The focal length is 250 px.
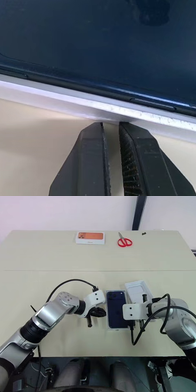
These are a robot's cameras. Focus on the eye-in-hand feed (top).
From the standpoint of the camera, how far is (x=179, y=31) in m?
0.101

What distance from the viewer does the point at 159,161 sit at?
2.75 inches

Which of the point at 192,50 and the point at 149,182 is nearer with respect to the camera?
the point at 149,182

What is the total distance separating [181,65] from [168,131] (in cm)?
2.5

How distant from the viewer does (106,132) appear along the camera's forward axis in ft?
0.340

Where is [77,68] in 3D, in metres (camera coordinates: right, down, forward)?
(-0.007, -0.010, 0.089)

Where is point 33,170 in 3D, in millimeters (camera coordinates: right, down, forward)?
(-26, 29, 97)

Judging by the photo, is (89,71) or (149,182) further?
(89,71)

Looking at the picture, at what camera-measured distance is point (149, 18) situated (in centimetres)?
10.1

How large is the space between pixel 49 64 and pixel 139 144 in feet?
0.134

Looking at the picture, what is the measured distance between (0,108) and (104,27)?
2.09 inches

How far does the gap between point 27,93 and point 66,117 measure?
21 millimetres

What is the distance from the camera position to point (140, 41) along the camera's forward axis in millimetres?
96

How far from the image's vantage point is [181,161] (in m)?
0.105

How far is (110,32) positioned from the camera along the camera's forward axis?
9.6 centimetres

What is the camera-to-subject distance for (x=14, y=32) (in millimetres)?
90

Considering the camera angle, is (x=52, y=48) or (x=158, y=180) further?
(x=52, y=48)

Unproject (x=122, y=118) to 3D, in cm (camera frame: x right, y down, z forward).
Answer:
(0.9, 0.8, 9.3)

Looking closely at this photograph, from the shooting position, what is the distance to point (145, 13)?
102 millimetres

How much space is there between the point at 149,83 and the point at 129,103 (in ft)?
0.033

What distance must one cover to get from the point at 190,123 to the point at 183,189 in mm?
33
